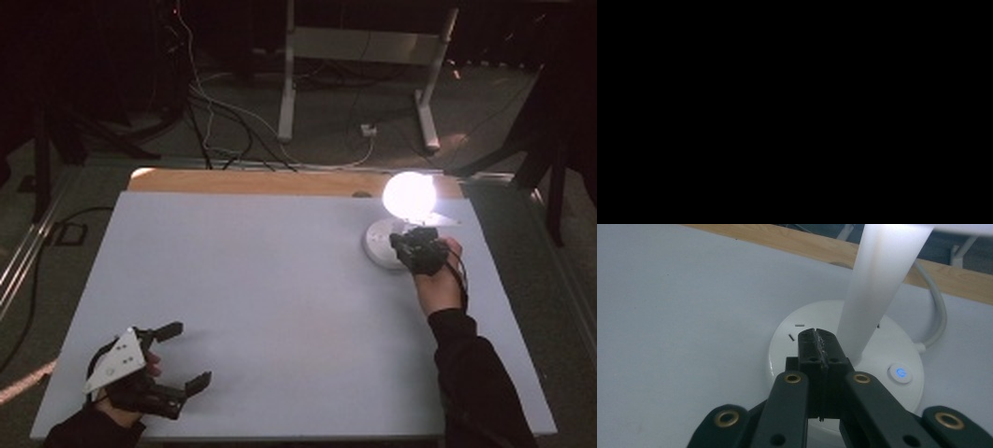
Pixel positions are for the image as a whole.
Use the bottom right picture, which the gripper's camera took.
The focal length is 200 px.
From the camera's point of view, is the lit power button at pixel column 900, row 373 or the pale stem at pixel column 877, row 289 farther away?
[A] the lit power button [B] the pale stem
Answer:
[A] the lit power button
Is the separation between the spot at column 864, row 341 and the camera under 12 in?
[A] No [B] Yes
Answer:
[B] Yes
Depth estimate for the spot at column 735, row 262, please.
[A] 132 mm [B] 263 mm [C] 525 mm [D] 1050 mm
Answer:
[B] 263 mm
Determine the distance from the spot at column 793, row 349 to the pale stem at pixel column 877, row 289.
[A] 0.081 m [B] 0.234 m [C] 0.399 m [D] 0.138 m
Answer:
[A] 0.081 m
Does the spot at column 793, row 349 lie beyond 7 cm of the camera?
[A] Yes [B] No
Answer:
[A] Yes
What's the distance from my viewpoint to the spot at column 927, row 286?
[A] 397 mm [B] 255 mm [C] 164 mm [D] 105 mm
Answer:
[B] 255 mm
